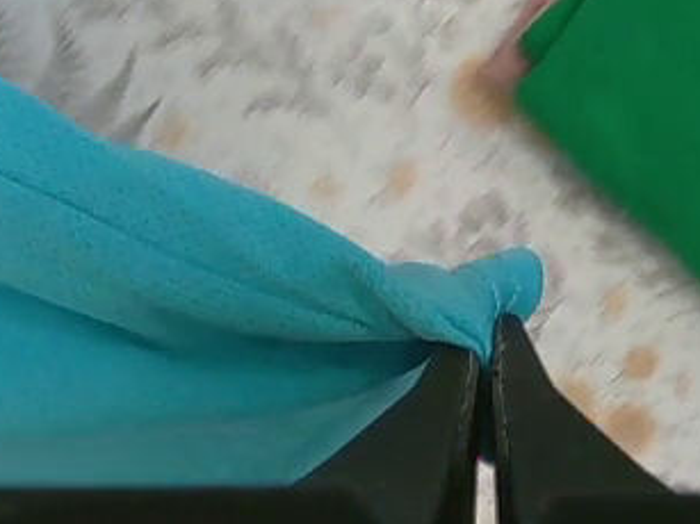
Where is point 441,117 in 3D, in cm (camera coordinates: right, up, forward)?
(5.0, 7.8, 47.7)

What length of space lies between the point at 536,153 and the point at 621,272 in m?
0.083

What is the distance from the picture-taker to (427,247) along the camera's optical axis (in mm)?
478

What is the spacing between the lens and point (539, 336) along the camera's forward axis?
484mm

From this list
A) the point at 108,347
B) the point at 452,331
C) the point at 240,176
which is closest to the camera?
the point at 452,331

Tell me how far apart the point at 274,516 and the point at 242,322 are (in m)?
0.126

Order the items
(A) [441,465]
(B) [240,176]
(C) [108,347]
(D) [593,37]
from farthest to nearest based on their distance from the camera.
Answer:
(B) [240,176], (D) [593,37], (C) [108,347], (A) [441,465]

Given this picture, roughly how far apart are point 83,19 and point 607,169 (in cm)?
27.1

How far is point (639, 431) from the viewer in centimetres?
49.4

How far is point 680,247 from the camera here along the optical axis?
461mm

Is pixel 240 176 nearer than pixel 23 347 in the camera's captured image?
No

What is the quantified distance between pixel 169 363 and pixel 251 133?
1.007ft

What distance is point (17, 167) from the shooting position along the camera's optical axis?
160 mm

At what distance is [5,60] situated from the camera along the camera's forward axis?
45.2cm

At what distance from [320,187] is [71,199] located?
0.314 metres

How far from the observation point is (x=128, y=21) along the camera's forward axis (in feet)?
1.504

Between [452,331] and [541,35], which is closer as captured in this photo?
[452,331]

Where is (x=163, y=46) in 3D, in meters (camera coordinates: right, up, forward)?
(-0.091, 0.108, 0.460)

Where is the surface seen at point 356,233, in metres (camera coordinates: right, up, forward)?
(0.005, 0.015, 0.473)

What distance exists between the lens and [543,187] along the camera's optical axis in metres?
0.485

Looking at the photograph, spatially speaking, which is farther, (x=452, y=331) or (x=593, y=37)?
(x=593, y=37)

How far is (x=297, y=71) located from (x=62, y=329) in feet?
1.027

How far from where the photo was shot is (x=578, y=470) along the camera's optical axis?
82 millimetres
